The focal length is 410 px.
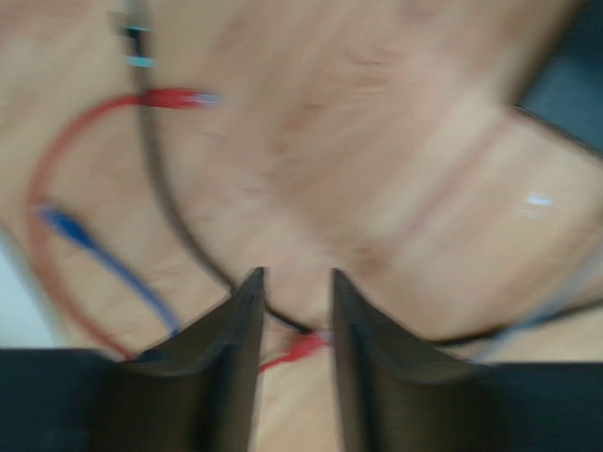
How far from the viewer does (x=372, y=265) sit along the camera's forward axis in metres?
0.303

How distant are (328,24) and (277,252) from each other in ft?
0.519

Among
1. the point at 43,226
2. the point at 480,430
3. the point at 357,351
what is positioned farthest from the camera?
the point at 43,226

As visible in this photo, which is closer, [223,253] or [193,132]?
[193,132]

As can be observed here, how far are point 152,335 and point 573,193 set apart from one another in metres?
0.334

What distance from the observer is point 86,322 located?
0.335 meters

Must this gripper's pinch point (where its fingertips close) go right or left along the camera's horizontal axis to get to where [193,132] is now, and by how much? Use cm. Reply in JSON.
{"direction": "left", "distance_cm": 7.4}

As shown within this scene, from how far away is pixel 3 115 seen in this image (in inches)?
11.28

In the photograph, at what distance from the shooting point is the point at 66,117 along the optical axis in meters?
0.284

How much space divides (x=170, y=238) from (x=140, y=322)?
0.267 feet

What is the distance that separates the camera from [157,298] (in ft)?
1.060

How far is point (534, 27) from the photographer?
0.817ft

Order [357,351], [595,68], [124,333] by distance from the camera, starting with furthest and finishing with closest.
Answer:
[124,333] > [595,68] > [357,351]

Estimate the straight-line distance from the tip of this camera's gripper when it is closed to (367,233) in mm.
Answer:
156

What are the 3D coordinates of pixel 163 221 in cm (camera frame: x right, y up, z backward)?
(-10.3, 0.3, -30.3)

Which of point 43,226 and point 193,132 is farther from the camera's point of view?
point 43,226

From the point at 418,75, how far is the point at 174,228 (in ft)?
0.659

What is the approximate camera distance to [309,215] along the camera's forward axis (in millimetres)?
294

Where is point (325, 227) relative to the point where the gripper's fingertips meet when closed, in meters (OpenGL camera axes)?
(0.018, 0.019, -0.147)

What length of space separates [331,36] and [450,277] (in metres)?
0.188

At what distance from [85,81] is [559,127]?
30.6 centimetres

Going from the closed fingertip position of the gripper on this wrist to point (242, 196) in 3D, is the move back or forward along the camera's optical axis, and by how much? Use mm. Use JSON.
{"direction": "forward", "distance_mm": 145}

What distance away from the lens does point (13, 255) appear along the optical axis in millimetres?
319

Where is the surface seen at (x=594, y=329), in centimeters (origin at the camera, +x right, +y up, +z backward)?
(22.3, -7.9, -30.7)

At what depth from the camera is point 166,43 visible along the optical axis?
0.265m

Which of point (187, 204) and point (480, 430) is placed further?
point (187, 204)

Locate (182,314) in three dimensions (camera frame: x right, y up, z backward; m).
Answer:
(-0.096, -0.072, -0.326)
